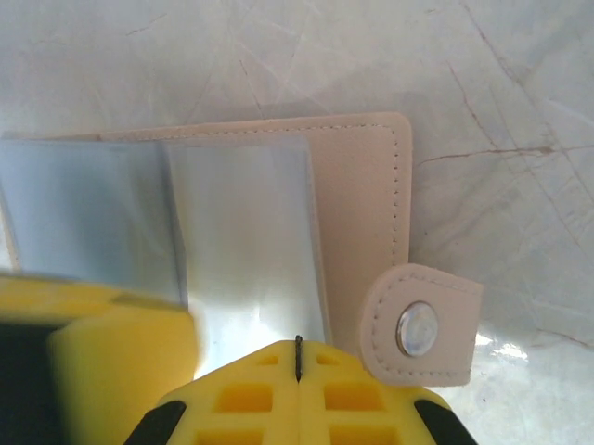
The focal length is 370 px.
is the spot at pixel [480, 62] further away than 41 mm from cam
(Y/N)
Y

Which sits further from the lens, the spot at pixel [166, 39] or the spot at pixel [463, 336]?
spot at pixel [166, 39]

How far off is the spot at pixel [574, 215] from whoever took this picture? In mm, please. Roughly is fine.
81

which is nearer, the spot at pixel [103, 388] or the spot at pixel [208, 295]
spot at pixel [103, 388]

